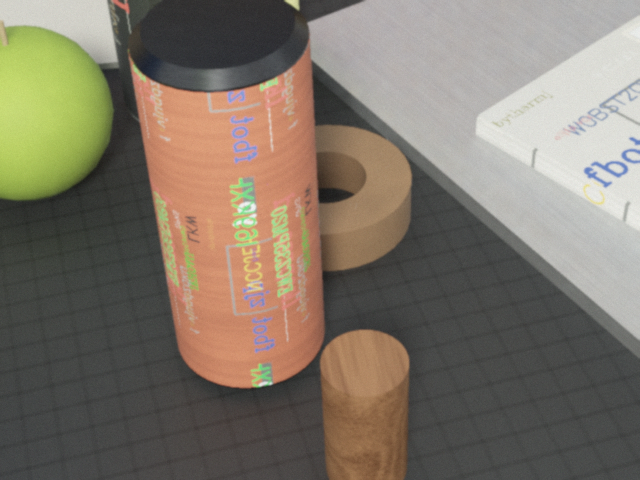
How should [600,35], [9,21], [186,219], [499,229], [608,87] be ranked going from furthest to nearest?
1. [9,21]
2. [600,35]
3. [608,87]
4. [499,229]
5. [186,219]

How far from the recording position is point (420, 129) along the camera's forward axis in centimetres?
52.0

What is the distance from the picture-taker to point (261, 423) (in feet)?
1.37

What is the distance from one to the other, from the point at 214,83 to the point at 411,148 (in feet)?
0.62

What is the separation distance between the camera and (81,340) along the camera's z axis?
0.45m

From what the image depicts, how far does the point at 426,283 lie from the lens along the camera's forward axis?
18.23 inches

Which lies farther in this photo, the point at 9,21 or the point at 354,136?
the point at 9,21

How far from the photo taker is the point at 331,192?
504mm

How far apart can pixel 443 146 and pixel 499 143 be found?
0.02 m

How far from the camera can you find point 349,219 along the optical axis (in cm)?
46.3

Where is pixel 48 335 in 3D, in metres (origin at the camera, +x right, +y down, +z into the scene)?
(-0.100, 0.035, 0.450)

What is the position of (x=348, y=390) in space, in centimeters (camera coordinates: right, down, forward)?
(0.8, 4.4, 36.0)

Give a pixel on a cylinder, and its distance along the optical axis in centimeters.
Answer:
(365, 406), 36.1 centimeters

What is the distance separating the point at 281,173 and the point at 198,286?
52 mm

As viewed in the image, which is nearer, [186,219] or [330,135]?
[186,219]

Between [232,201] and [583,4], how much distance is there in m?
0.29

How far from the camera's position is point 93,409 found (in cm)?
42.4

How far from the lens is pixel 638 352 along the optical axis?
16.95 inches
